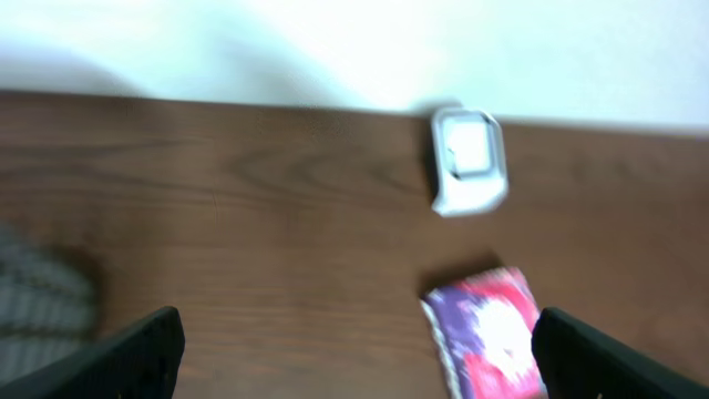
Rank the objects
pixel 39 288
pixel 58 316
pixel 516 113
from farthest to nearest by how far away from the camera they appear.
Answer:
pixel 516 113, pixel 58 316, pixel 39 288

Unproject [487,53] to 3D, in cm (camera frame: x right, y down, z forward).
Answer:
(16.4, -18.3, 44.8)

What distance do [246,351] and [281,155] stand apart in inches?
9.84

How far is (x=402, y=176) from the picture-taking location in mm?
516

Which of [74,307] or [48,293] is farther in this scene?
[74,307]

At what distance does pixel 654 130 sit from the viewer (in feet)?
2.112

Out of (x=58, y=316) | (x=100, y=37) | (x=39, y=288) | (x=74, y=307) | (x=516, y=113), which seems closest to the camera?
(x=39, y=288)

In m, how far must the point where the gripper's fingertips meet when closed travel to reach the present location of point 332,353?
0.349

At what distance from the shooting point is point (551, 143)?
0.588 meters

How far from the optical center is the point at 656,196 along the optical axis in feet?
1.919

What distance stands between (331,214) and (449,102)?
0.803 feet

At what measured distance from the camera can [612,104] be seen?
1.866ft

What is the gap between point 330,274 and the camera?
0.446 metres

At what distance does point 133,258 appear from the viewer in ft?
1.356

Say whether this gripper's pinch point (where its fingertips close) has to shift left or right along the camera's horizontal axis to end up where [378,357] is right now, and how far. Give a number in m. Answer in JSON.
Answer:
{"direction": "right", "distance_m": 0.026}

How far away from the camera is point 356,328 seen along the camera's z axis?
427 millimetres

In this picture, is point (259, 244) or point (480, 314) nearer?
point (480, 314)

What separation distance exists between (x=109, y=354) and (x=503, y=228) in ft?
1.682

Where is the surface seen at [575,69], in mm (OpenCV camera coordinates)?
(298, -179, 486)

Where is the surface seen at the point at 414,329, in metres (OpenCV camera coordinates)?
(0.070, 0.158, 0.438)

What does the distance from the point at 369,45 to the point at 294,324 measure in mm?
337

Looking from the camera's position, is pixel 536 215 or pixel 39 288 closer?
pixel 39 288

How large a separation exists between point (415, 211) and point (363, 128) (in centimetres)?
14.6

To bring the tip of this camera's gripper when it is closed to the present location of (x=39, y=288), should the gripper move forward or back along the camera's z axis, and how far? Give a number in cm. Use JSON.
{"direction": "forward", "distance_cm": 20.5}

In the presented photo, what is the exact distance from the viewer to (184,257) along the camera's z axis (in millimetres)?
424

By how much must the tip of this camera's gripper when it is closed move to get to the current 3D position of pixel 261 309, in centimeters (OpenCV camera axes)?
(-11.0, 9.3, 32.2)

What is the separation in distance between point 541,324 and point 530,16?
1.358ft
